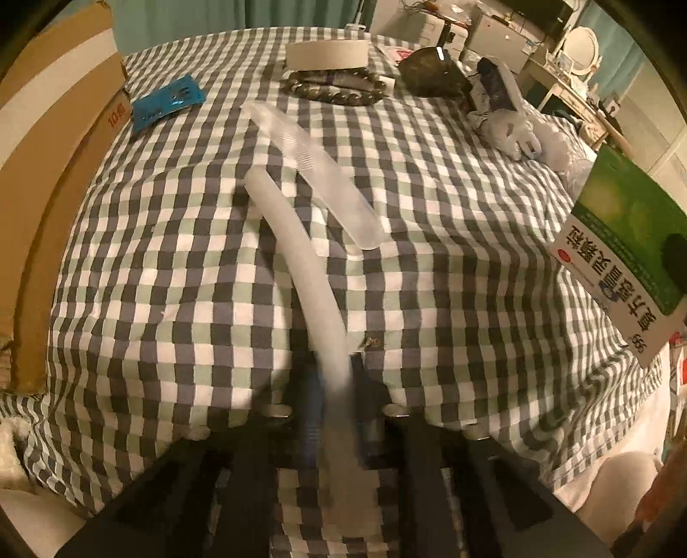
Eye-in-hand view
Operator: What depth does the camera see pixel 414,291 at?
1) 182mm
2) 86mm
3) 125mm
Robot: 3) 125mm
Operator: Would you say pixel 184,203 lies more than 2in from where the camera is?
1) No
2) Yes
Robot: 2) Yes
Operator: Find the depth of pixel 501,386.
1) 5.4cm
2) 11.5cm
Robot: 2) 11.5cm
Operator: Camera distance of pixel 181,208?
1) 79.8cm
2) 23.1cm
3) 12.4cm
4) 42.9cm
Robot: 3) 12.4cm
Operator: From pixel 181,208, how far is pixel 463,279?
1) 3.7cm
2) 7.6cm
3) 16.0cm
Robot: 3) 16.0cm
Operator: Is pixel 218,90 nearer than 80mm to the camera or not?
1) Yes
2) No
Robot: 2) No
